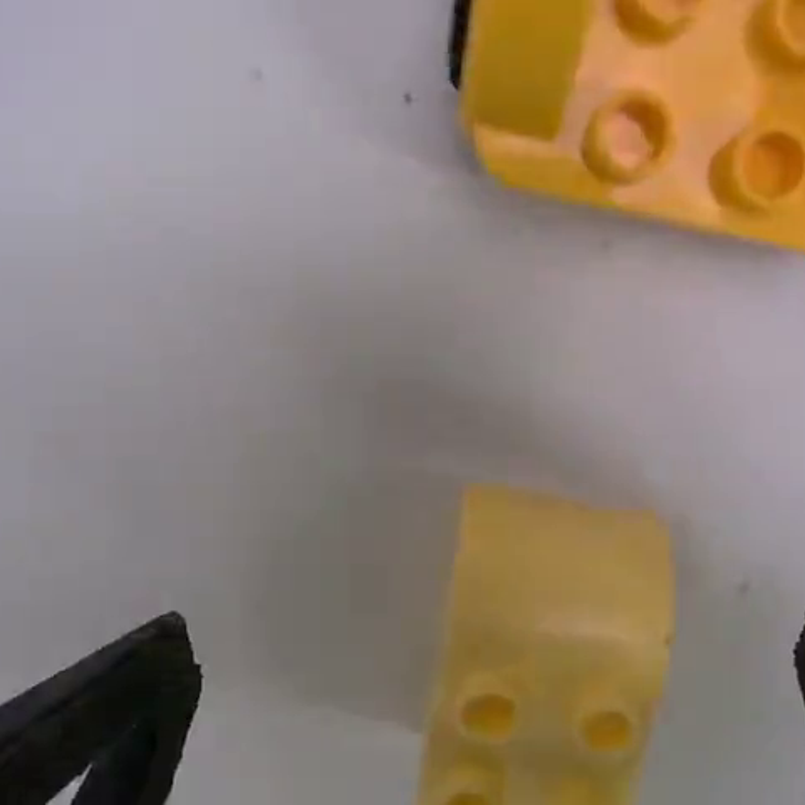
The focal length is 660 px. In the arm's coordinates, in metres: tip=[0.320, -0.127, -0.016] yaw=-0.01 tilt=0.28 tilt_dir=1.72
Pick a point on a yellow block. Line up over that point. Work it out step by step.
Yellow block: pixel (559, 621)
Spot straight below the gripper: (499, 646)
Offset right in the image ≈ 0.008 m
Offset up in the image ≈ 0.009 m
Image right, in the arm's axes = (cos(yaw), sin(yaw)) = (cos(-0.01), sin(-0.01)) = (1.000, -0.010)
Image up, in the arm's axes = (-sin(yaw), cos(yaw)) = (0.010, 1.000)
Move = offset right × image right + offset up × image up = 0.008 × (1.000, -0.010) + 0.009 × (0.010, 1.000) = (0.008, 0.009) m
New position = tip + move = (0.320, -0.127) + (0.008, 0.009) = (0.328, -0.118) m
Length of the move = √(0.008² + 0.009²) = 0.012 m
Already lined up (within 0.02 m)? 0.012 < 0.02, so yes
